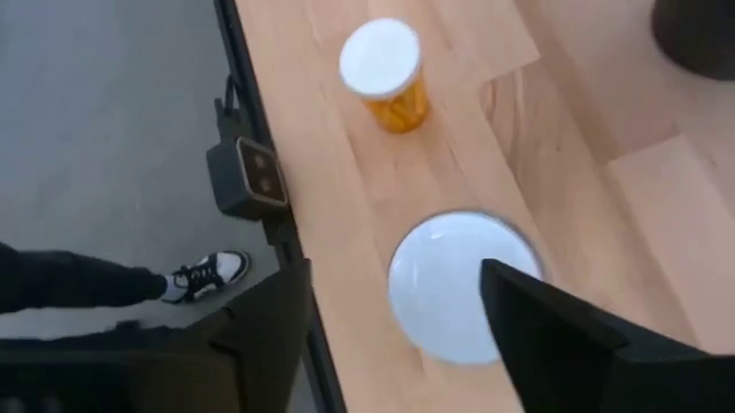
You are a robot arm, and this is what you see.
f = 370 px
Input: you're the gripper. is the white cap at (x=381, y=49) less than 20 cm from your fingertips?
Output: yes
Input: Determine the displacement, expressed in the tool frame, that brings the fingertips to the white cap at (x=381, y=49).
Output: left 0.2 cm, then up 6.5 cm, then forward 12.2 cm
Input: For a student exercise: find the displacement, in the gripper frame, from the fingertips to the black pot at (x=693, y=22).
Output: right 15.2 cm, then up 7.7 cm, then forward 10.9 cm
